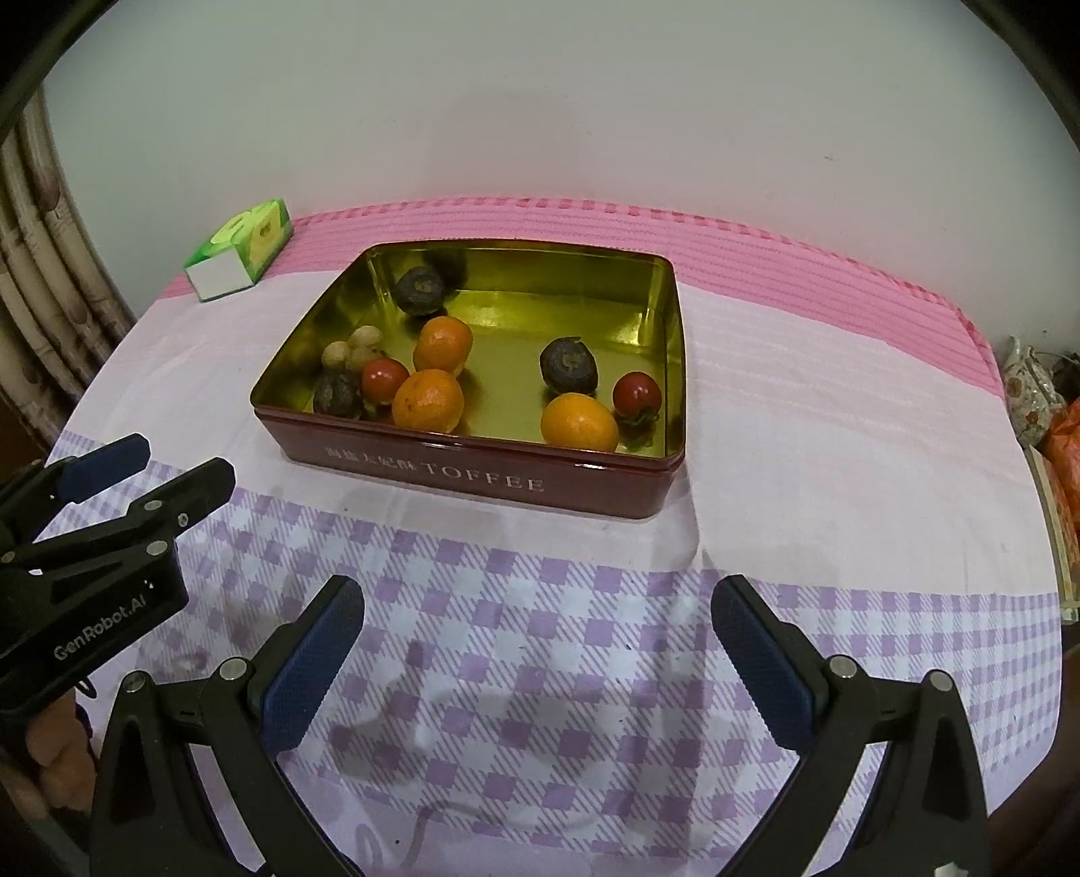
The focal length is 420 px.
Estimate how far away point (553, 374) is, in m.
0.235
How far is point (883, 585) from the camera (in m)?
0.171
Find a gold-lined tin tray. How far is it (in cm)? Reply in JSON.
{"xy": [519, 293], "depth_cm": 30.9}
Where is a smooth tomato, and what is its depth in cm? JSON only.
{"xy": [384, 376], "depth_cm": 23.1}
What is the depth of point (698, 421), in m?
0.237
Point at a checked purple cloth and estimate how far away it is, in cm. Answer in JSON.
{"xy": [526, 698], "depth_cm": 15.9}
